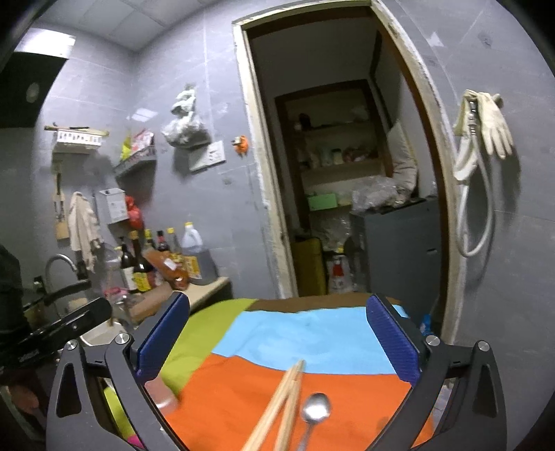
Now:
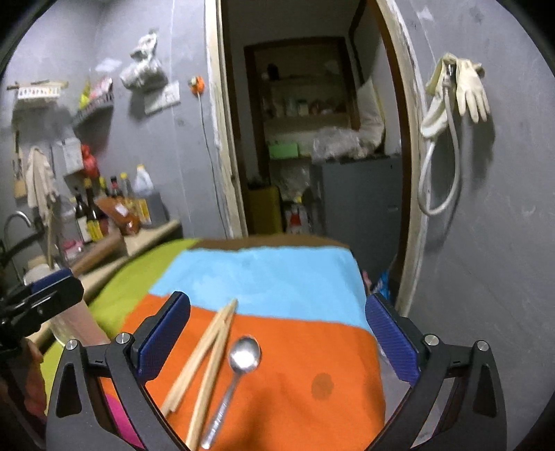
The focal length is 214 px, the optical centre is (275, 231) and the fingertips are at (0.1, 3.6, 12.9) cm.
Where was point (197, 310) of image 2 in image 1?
[265, 370]
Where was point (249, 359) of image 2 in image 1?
[321, 411]
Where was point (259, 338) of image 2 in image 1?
[328, 393]
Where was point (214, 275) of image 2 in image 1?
[278, 336]
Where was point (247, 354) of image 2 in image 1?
[319, 407]
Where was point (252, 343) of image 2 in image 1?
[322, 397]
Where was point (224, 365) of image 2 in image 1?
[298, 419]
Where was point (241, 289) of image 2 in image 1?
[305, 349]
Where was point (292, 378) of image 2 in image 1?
[359, 424]
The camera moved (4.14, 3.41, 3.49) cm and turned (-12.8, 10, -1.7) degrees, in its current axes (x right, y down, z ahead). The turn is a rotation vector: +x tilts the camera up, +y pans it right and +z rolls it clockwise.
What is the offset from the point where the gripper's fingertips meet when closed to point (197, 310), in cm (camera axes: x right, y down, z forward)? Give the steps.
Same point in image 1: (265, 370)
Lens distortion: too large to triangulate
Depth: about 28.9 cm
Right of the camera: about -11.7 cm
Down from the camera: about 11.8 cm
Offset = (right, down, depth) - fingertips = (-11.7, 11.8, 28.9) - (0.1, 3.6, 12.9) = (-11.8, 8.2, 16.0) cm
Between the fingers? no
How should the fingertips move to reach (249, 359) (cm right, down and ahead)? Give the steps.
Same point in image 1: (321, 411)
Lens distortion: too large to triangulate
Depth: about 20.1 cm
Right of the camera: about -2.8 cm
Down from the camera: about 13.9 cm
Offset = (right, down, depth) - fingertips = (-2.8, 13.9, 20.1) - (0.1, 3.6, 12.9) = (-2.9, 10.3, 7.2) cm
Between the fingers? no
